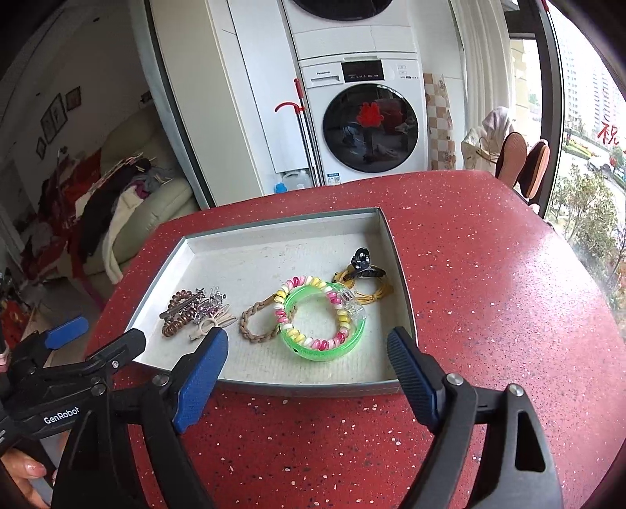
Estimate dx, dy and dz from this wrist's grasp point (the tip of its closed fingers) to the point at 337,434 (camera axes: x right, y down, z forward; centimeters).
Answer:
(2.1, 8.4, 1.4)

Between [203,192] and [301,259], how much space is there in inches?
38.98

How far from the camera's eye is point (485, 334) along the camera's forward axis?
16.6cm

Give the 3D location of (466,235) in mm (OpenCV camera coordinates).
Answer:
(209, -42, 261)

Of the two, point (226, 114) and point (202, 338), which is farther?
point (226, 114)

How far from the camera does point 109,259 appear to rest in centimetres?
81.0

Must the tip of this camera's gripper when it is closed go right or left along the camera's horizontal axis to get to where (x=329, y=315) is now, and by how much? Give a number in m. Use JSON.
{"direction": "right", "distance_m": 0.020}

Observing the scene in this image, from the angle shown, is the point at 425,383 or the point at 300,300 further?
the point at 300,300

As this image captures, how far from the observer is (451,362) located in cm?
16.0

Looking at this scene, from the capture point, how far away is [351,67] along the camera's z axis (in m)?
0.819

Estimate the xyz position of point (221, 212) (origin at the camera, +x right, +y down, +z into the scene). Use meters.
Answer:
(-0.170, -0.110, 0.455)

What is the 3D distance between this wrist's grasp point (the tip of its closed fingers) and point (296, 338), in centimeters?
5.8

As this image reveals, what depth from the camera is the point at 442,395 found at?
63 mm

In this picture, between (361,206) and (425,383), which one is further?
(361,206)

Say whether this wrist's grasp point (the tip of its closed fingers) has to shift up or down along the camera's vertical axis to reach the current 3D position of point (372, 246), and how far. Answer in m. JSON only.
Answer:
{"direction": "up", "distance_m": 0.061}

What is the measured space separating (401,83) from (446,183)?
2.946ft

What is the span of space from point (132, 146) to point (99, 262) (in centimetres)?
81.3

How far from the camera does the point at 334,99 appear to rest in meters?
0.948

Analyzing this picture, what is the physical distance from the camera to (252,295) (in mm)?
259

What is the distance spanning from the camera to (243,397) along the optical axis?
178 millimetres

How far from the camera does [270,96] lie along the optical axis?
3.234ft

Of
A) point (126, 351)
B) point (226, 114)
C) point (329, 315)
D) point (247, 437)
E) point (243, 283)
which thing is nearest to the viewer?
point (126, 351)

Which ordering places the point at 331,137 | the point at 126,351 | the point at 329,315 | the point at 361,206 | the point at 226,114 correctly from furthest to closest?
the point at 331,137, the point at 226,114, the point at 361,206, the point at 329,315, the point at 126,351

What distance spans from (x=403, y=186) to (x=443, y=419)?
0.396 metres

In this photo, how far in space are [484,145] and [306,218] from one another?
90.7 centimetres

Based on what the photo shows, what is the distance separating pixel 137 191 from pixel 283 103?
2.554 feet

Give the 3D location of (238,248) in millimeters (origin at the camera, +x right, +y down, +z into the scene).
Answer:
(-96, -26, 332)
